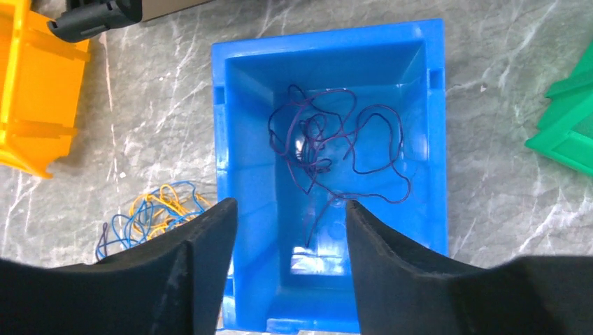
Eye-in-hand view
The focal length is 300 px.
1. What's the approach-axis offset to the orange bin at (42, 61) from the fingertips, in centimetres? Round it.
20 centimetres or so.
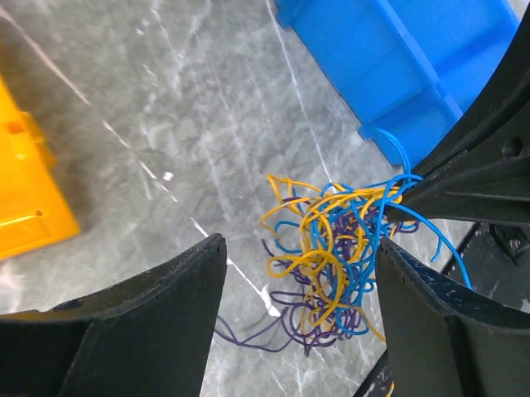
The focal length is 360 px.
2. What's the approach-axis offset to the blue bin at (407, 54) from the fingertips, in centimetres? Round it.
18 centimetres or so.
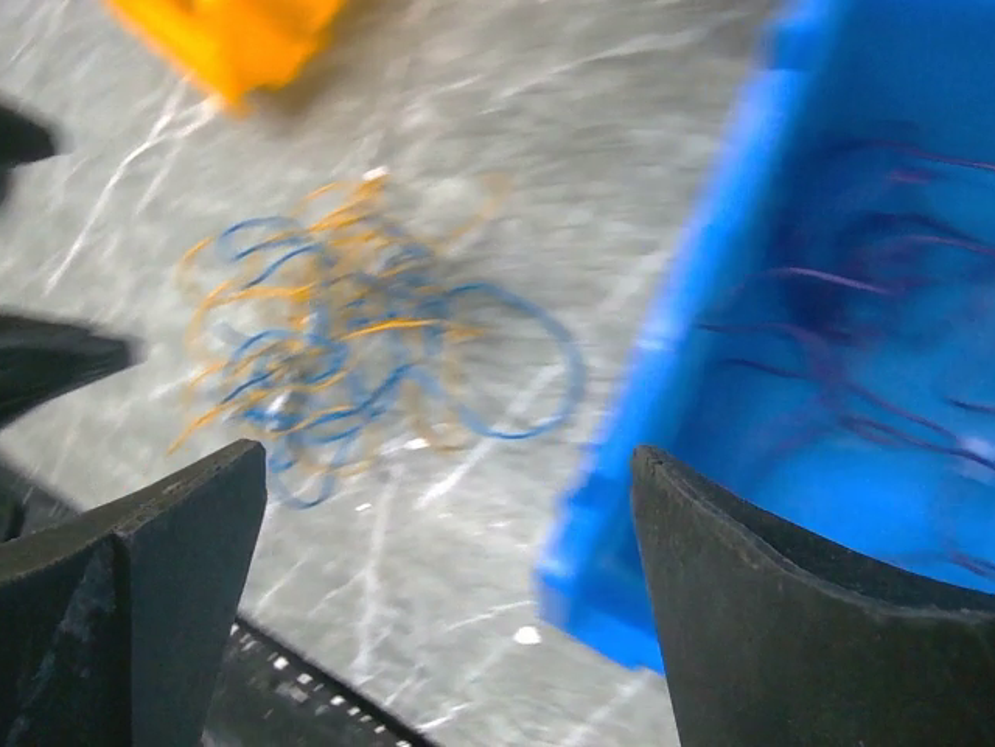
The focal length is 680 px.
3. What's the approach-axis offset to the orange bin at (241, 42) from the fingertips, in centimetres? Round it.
25 centimetres or so.
